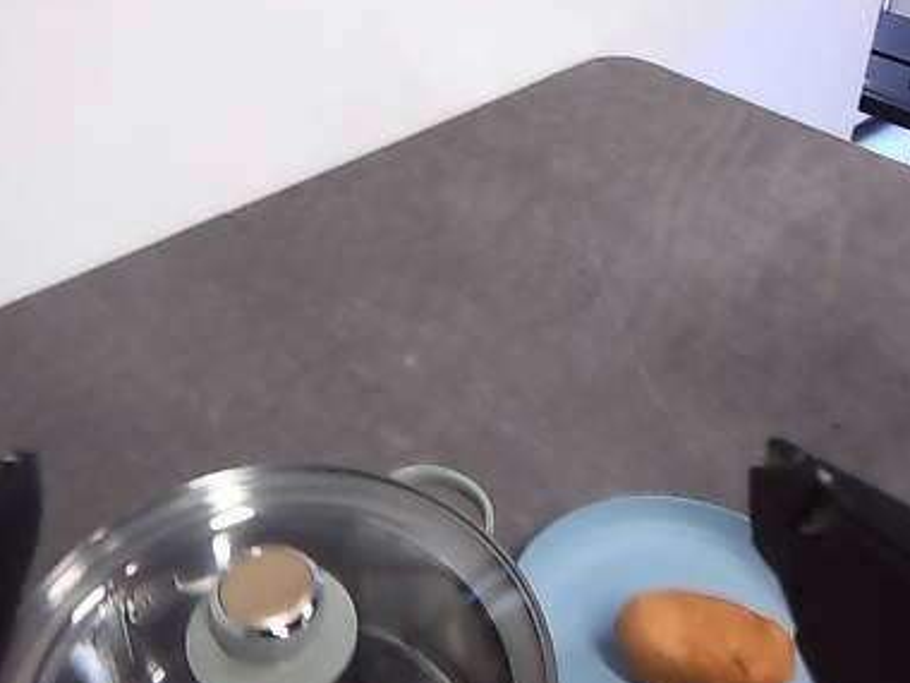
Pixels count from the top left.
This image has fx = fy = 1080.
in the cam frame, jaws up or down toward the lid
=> down
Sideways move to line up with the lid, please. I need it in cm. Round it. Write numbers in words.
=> left four centimetres
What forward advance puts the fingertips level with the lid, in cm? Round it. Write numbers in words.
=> twenty-four centimetres
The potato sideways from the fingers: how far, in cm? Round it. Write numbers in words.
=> right three centimetres
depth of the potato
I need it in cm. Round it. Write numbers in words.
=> ten centimetres
